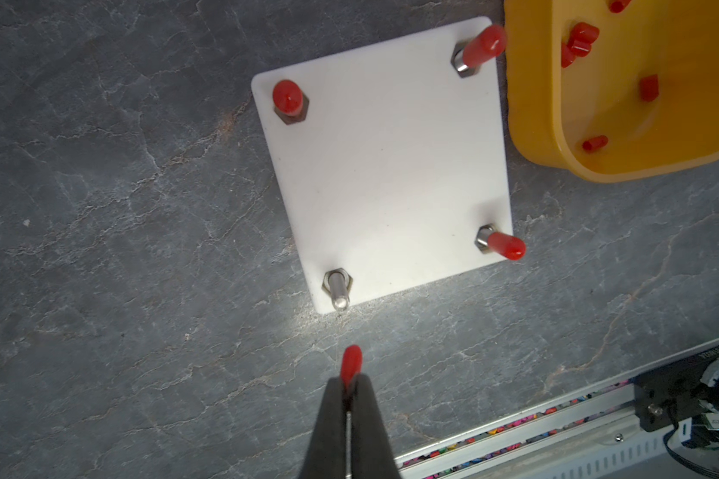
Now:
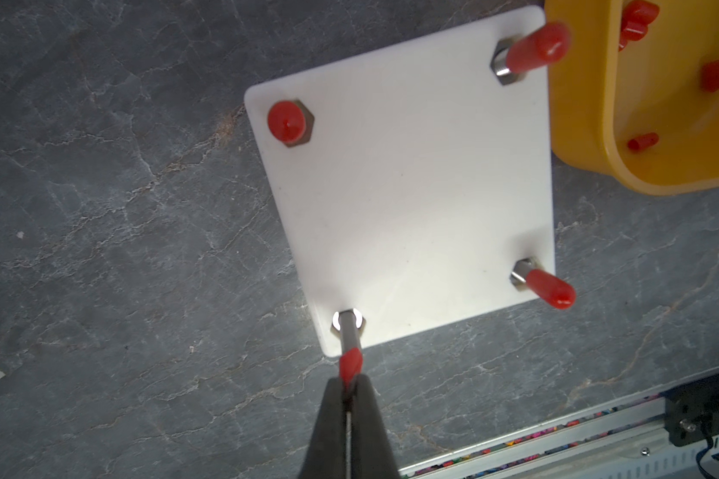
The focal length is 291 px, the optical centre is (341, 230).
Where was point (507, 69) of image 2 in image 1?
[465, 65]
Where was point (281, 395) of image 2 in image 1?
[272, 384]
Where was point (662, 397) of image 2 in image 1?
[631, 383]
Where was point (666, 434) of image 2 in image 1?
[637, 420]
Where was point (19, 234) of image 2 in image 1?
[26, 222]
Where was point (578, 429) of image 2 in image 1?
[556, 416]
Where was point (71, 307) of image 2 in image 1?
[71, 294]
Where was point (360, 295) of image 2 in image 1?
[347, 255]
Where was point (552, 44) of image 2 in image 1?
[493, 41]
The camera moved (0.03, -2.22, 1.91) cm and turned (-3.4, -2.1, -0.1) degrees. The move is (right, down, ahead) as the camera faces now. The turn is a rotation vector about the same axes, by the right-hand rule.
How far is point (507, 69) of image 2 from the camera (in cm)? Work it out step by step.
In image 1: (465, 65)
Lens distortion: small, but non-square pixels can throw off triangulation
Depth ~ 9.9 cm
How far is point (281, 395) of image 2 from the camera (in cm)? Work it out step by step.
In image 1: (272, 384)
Lens distortion: small, but non-square pixels can throw off triangulation
Depth ~ 26.5 cm
